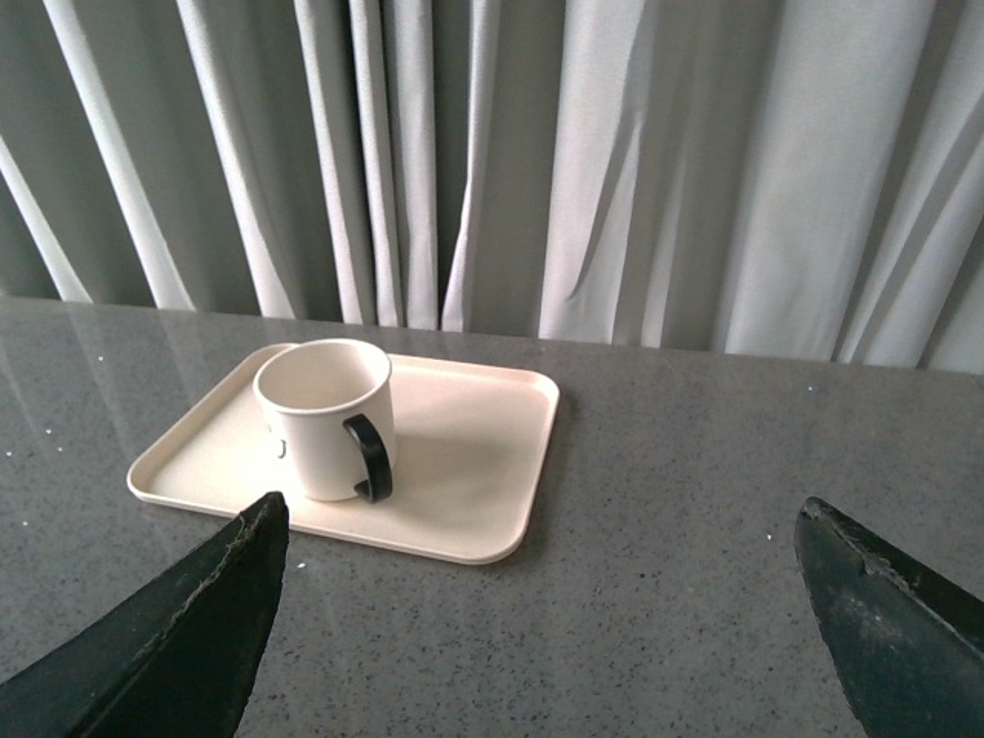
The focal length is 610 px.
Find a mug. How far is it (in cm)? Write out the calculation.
Position in the image: (323, 391)
Opposite edges: (319, 340), (329, 500)
Size in the image = √((329 − 319)² + (500 − 340)²) = 160 px
Real size ≈ 11.7 cm
Depth = focal length × real size / size in the image = 610 × 11.7 / 160 = 44.6 cm
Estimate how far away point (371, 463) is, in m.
0.39
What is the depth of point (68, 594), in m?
0.38
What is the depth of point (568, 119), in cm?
50.3
